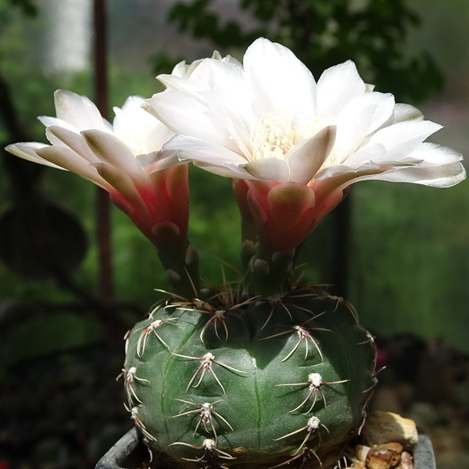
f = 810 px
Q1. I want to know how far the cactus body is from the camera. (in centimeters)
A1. Roughly 16.1 centimetres from the viewpoint.

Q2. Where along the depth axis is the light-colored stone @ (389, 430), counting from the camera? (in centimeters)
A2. Looks like 19.0 centimetres.

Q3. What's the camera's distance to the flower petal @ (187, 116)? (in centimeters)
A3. I'd say 15.8 centimetres.

